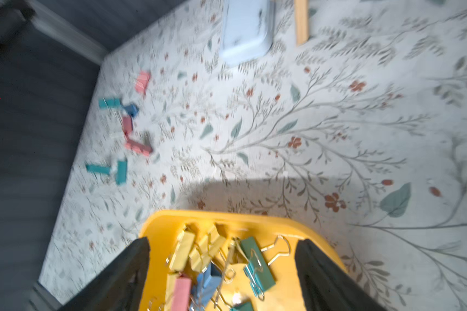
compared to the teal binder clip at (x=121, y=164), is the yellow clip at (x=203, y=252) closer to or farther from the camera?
closer
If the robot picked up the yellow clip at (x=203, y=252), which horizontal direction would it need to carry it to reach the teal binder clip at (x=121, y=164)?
left
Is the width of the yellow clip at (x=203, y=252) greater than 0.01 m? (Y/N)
Y
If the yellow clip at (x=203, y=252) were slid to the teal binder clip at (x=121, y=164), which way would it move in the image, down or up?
up
